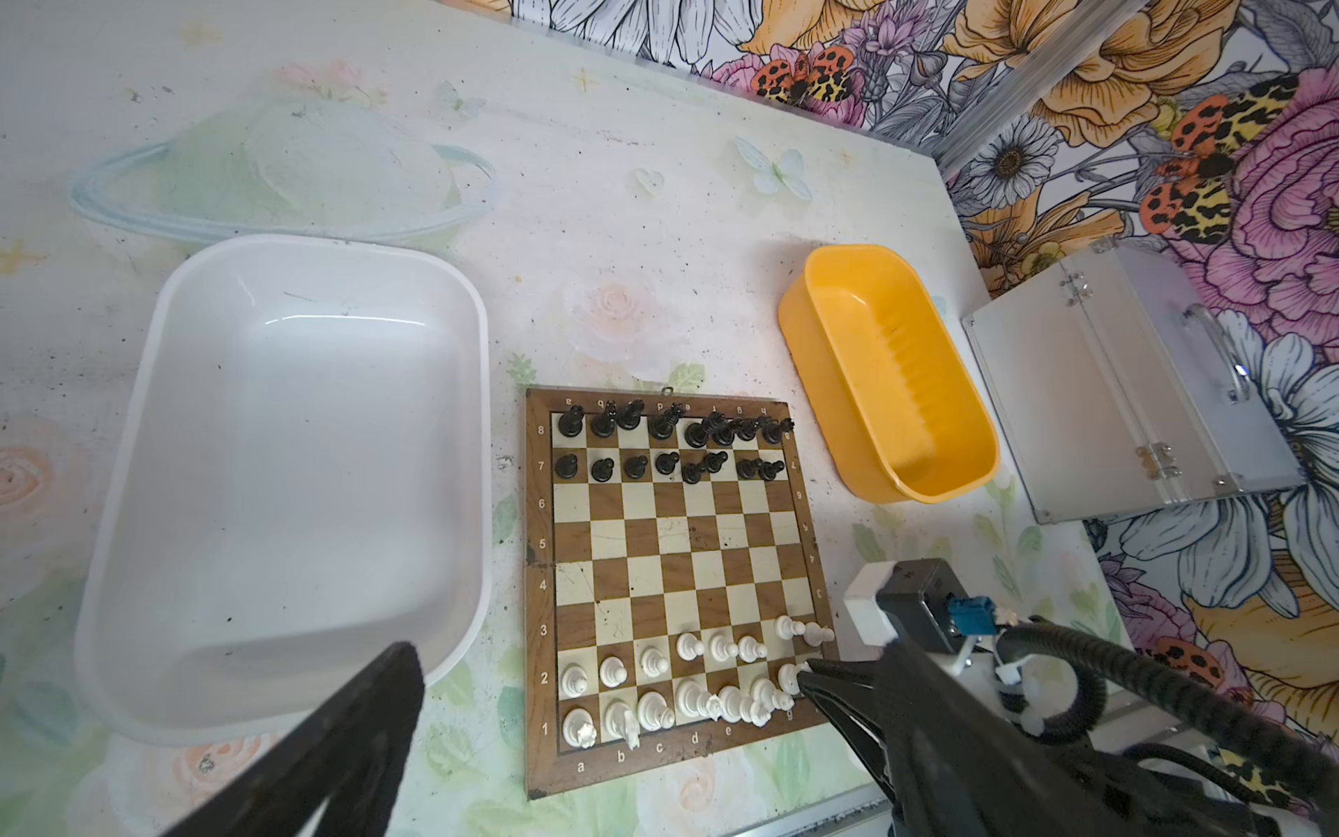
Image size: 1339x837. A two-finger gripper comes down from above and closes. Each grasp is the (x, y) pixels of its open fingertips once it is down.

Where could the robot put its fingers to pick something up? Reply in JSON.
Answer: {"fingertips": [[662, 447], [664, 403]]}

